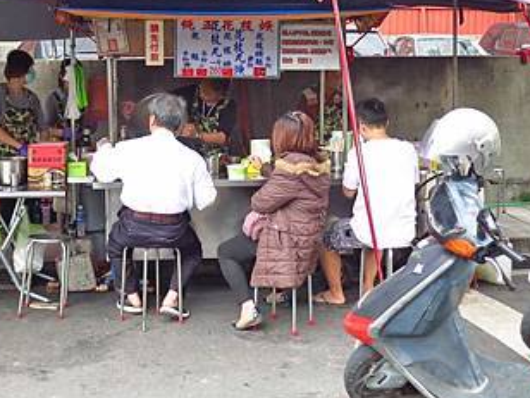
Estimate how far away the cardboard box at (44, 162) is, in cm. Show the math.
Opposite edges: (46, 141), (46, 189)
Actual size ≈ 31.9 cm
Apparent size = 189 - 141 = 48 px
Focal length ≈ 830 px
Distance = focal length * actual size / apparent size = 830 * 31.9 / 48 = 551.6 cm
